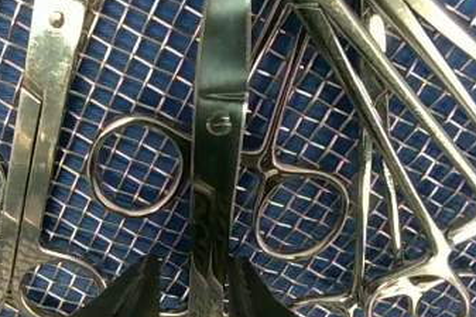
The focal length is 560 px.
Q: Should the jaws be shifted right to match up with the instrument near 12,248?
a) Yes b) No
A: b)
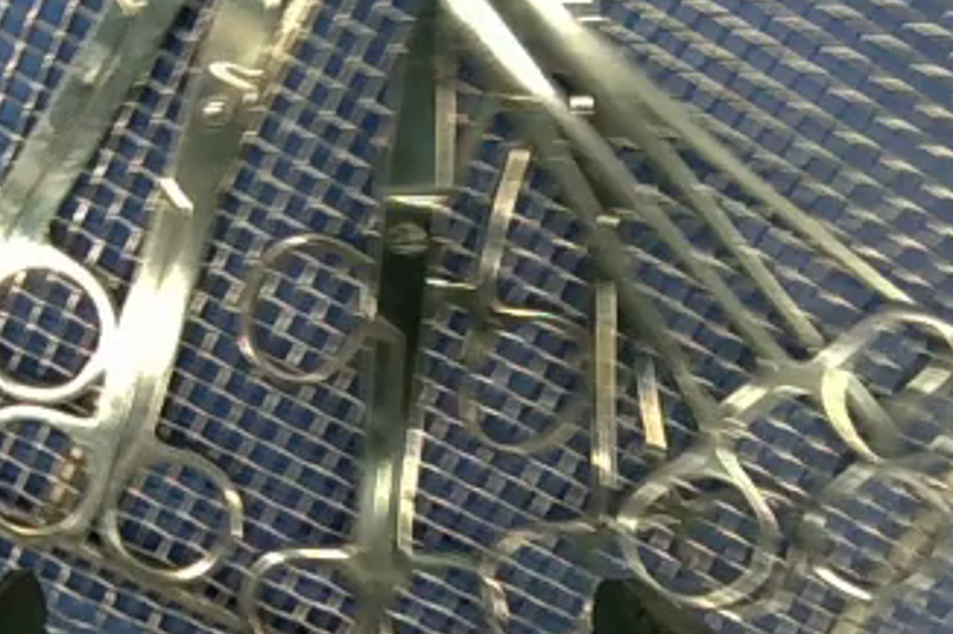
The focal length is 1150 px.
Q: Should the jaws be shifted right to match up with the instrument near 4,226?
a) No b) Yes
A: a)
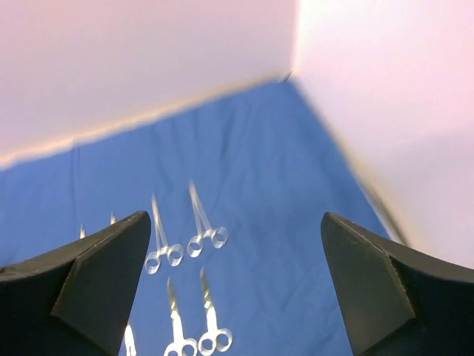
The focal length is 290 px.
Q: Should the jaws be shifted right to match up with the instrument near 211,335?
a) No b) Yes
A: a)
